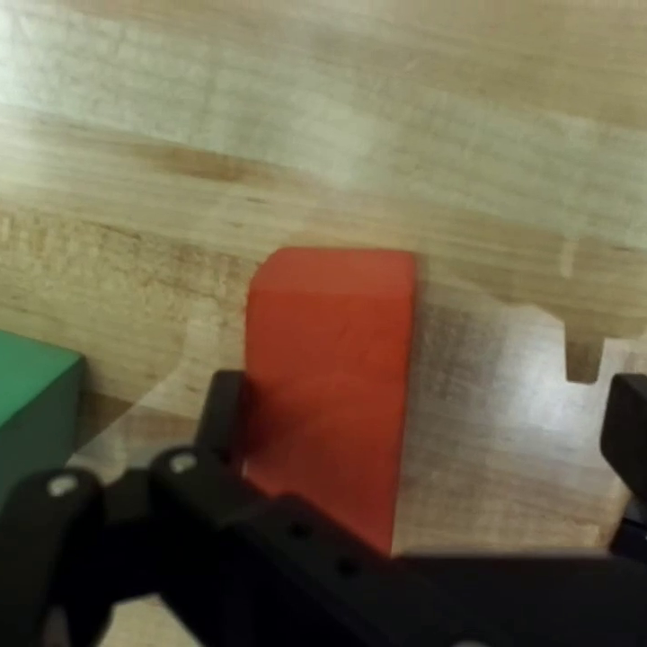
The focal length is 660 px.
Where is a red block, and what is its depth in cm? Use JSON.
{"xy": [331, 295], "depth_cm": 14.6}
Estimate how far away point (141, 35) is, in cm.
16.8
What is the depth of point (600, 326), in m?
0.17
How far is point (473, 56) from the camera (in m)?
0.16
